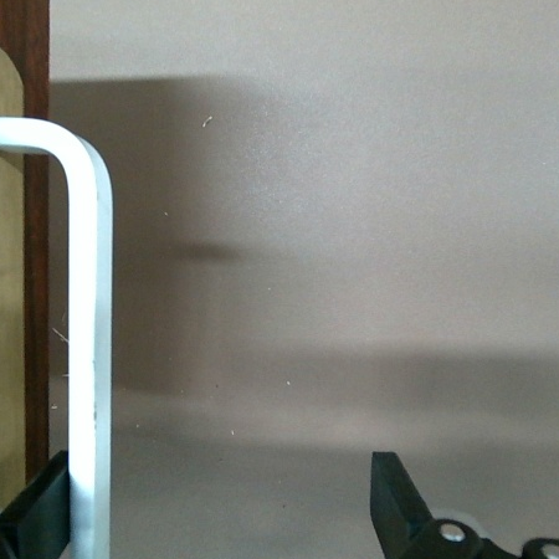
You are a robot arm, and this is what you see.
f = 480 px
Q: If this image were split down the middle into two tiles, which tile would lack the handle at (91, 327), right or left?
A: Right
Q: If the handle at (91, 327) were shoved to the right across the picture, would it head toward the edge or the middle?
A: The middle
